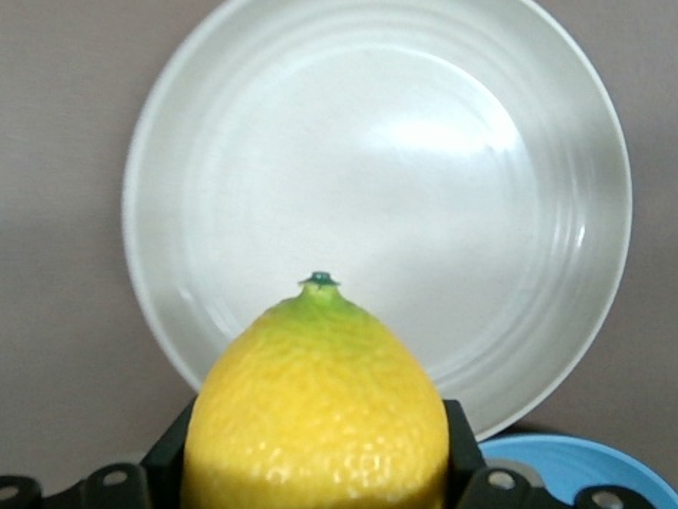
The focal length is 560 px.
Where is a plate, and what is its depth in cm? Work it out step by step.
Position in the image: (379, 119)
Endpoints: (134, 138), (628, 227)
Size in the image = sqrt((628 - 134)^2 + (227 - 138)^2) = 502 px
Actual size: about 19.7 cm
Distance from the camera = focal length * actual size / size in the image = 560 * 19.7 / 502 = 22.0 cm
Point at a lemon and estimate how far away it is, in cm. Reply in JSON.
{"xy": [316, 453], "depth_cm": 11.0}
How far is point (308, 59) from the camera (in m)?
0.22
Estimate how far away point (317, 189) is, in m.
0.22
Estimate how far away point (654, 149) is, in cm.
25.0
